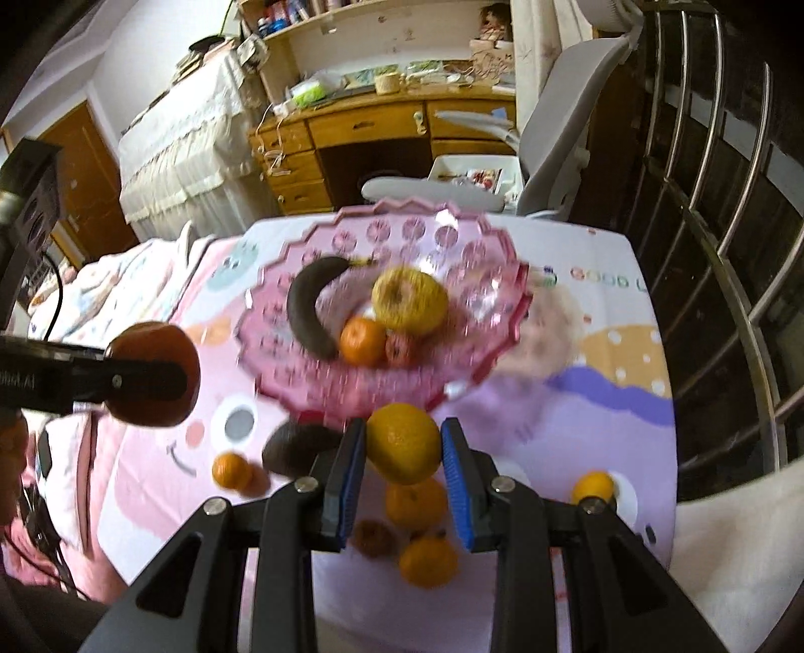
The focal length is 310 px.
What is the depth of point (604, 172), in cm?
55.7
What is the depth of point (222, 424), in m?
0.29
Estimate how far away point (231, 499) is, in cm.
24.0
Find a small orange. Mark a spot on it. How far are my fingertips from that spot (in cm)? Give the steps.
Where the fingertips would meet: at (406, 430), depth ≈ 12.9 cm
Small orange: at (361, 336), depth ≈ 27.5 cm
Forward = object depth − fingertip depth = 27.5 − 12.9 = 14.6 cm
Right of the fingertips ≈ -3.9 cm
Down from the fingertips ≈ -4.5 cm
Total distance = √(forward² + right² + down²) = √(14.6² + (-3.9)² + (-4.5)²) = 15.8 cm
